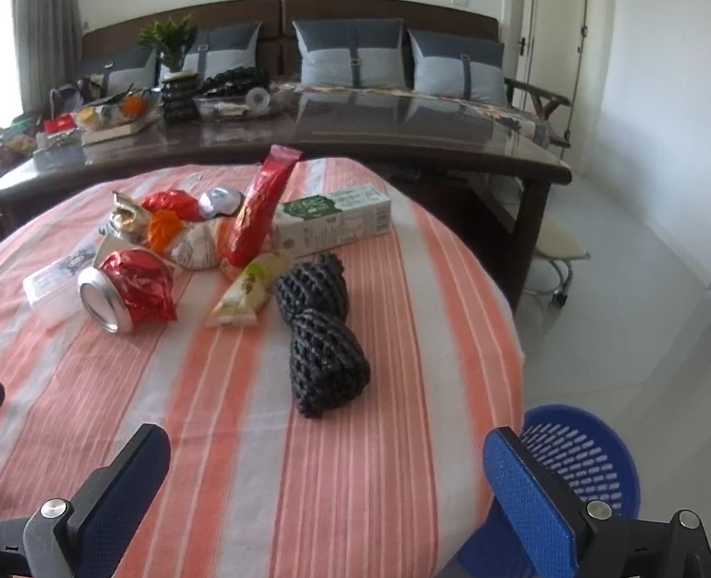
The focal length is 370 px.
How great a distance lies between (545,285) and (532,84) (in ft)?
8.701

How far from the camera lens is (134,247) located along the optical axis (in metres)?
0.290

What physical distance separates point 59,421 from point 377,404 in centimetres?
21.6

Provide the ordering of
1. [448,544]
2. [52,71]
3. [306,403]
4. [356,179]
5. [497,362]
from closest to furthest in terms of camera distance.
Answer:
1. [448,544]
2. [306,403]
3. [497,362]
4. [356,179]
5. [52,71]

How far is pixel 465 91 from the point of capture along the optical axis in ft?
5.881

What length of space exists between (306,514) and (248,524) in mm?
31

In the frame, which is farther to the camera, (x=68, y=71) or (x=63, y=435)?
(x=68, y=71)

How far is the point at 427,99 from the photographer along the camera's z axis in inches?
45.79

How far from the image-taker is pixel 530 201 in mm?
724

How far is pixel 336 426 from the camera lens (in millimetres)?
209

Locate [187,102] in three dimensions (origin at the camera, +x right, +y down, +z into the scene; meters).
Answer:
(-0.396, -0.469, 0.768)

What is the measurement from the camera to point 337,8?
1687mm

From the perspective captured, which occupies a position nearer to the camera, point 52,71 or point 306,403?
point 306,403

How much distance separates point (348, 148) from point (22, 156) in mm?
1415

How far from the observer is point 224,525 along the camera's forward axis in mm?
153

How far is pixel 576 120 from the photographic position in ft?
7.859

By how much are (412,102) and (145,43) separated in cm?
78.9

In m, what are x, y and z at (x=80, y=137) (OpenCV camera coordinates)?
(-0.738, -0.442, 0.764)

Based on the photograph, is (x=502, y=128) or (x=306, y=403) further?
(x=502, y=128)

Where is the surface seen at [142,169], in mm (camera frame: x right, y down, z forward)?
(-373, -223, 565)

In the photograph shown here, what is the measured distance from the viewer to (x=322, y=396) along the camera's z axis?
0.201 meters

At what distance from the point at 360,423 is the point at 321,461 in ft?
0.111

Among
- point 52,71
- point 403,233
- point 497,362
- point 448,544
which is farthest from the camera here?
point 52,71
